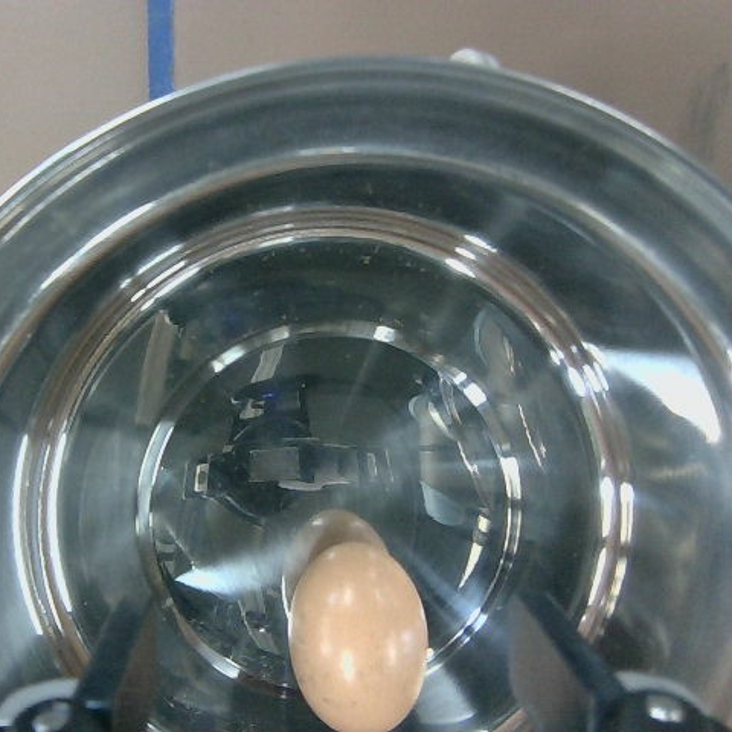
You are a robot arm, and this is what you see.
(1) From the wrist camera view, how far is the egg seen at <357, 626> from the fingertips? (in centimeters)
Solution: 5.6
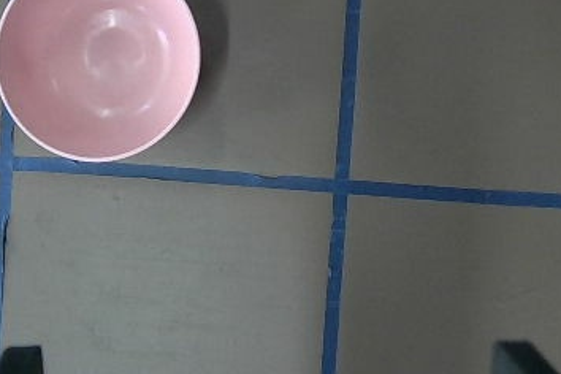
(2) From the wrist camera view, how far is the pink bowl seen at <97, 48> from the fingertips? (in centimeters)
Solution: 38.3
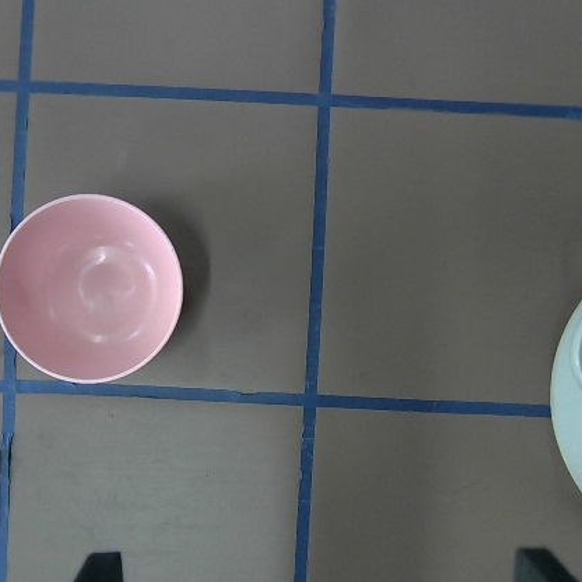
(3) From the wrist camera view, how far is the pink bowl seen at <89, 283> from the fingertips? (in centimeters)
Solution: 39.0
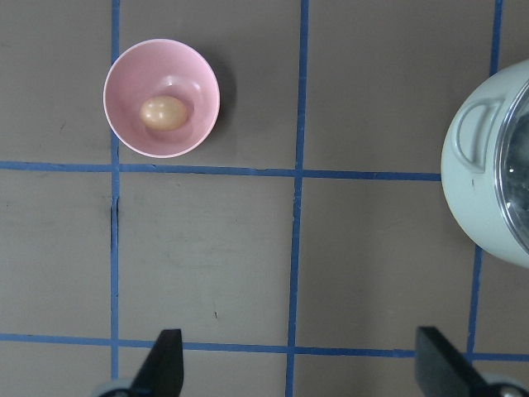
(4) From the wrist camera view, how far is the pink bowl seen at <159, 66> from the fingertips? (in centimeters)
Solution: 40.5
